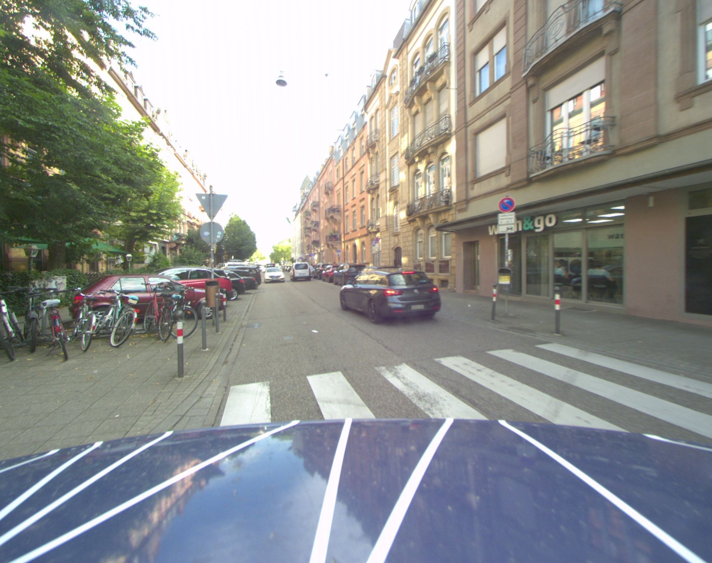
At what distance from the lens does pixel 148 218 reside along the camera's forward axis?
55.7 ft

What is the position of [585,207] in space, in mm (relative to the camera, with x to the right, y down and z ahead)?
(6172, -2000, 8128)

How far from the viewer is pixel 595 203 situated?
7.64 metres

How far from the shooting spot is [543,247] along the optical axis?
10.2 metres

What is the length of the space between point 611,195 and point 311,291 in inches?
582

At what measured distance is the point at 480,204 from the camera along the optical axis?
12.8 metres

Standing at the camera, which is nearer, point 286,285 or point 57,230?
point 57,230

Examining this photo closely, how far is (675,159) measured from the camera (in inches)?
264

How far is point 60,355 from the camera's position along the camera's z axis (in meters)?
4.67

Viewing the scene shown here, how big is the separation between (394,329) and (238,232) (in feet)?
203

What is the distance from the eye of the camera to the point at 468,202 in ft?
44.2

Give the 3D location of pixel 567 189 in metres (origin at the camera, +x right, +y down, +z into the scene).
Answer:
(6.39, -2.79, 9.11)

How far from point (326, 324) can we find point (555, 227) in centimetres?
898

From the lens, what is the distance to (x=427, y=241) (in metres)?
17.4

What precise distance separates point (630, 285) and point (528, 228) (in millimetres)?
3051

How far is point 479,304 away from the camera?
11319 millimetres

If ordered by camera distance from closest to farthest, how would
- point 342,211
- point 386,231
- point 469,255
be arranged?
point 469,255
point 386,231
point 342,211

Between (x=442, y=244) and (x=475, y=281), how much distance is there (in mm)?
3096

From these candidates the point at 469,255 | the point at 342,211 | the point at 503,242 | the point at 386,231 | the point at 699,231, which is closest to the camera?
the point at 699,231

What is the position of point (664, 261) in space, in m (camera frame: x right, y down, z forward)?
(6.99, -0.46, 6.93)

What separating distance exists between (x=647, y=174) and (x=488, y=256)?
5.59 metres

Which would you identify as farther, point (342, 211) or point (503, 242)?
point (342, 211)

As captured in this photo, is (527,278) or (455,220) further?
(455,220)
